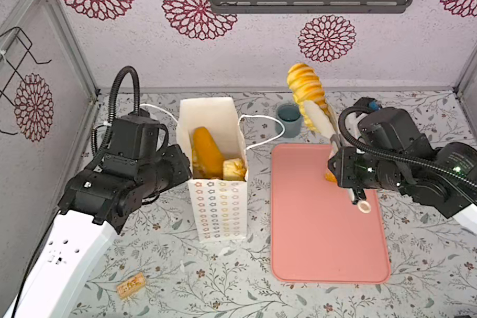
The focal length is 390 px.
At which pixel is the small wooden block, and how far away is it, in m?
(134, 282), 0.847 m
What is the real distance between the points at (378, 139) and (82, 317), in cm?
72.1
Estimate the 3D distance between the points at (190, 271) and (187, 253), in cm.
4.4
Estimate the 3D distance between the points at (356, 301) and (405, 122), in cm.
50.3
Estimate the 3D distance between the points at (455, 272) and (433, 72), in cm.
63.5
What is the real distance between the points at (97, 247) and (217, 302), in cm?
44.3
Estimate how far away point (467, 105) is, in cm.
127.0
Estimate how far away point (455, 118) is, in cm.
117.3
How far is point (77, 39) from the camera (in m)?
1.124
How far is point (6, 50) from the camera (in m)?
0.805
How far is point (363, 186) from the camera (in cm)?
62.5
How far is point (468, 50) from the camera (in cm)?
117.5
